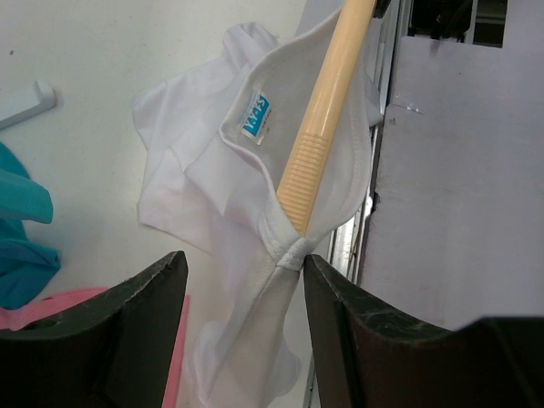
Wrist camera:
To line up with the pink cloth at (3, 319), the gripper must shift left.
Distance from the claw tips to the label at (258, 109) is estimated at 3 inches.
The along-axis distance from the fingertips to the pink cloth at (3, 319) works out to 4 inches.
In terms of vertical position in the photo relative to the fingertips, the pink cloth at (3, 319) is further down.
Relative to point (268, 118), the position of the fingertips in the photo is lower.
